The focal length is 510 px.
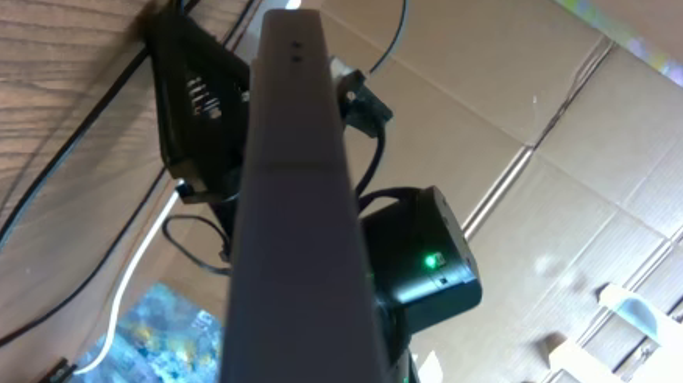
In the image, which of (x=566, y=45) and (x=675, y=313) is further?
(x=675, y=313)

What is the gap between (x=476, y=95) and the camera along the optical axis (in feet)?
3.003

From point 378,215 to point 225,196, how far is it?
3.51 inches

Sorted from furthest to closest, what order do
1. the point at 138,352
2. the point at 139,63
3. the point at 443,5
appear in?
the point at 138,352 → the point at 443,5 → the point at 139,63

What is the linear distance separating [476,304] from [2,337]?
32.8cm

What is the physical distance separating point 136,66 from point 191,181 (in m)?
0.082

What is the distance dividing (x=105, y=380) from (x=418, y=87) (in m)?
0.886

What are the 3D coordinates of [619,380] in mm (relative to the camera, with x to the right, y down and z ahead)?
(541, 371, 1018)

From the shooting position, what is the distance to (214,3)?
1.193 feet

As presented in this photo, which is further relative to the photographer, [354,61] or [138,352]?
[138,352]

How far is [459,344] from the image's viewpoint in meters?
1.007

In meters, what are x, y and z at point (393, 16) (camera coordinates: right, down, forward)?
(0.088, -0.302, 0.894)

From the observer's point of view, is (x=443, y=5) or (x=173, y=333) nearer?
(x=443, y=5)

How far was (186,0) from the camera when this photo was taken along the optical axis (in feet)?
0.994

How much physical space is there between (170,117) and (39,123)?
2.51 inches

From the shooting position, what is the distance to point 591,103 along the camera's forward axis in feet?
3.010

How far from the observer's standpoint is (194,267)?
0.986 m

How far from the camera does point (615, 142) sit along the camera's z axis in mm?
930

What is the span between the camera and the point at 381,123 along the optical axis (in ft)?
1.094

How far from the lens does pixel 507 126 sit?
925 millimetres

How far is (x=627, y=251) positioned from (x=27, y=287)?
3.206ft

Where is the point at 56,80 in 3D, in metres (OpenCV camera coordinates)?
(-0.132, -0.052, 0.225)

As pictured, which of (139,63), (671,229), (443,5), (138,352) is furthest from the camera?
(138,352)
